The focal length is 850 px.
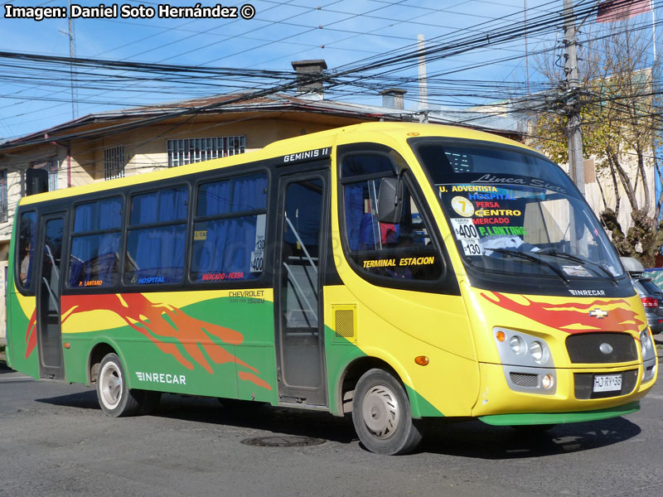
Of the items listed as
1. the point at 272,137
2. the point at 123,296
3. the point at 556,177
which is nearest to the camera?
the point at 556,177

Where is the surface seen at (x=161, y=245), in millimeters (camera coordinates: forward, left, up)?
(10406, 2084, 35)

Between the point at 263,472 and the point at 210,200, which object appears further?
the point at 210,200

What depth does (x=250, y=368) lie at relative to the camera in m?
8.93

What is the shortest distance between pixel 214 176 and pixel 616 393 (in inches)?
196

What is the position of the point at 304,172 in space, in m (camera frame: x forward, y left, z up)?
(8.60, 0.27, 0.77)

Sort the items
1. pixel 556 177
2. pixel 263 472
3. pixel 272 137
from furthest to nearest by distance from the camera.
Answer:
pixel 272 137, pixel 556 177, pixel 263 472

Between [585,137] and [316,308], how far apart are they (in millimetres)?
23886

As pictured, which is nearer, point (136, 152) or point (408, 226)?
point (408, 226)

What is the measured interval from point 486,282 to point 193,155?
1893cm

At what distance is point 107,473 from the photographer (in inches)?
279

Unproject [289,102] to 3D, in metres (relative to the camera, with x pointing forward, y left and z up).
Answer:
(23.41, 1.15, 4.03)

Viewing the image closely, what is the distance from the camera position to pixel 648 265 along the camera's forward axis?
30531 mm

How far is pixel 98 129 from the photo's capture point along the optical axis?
84.6 feet

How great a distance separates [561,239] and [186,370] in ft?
15.0

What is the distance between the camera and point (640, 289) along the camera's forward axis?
19.3 m

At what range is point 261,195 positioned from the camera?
29.7 feet

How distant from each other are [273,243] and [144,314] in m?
2.57

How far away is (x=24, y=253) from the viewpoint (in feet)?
42.3

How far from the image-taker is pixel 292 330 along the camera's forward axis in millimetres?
8477

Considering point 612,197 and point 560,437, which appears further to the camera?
point 612,197

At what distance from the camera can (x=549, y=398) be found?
6.74 m

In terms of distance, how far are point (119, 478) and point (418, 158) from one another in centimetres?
371
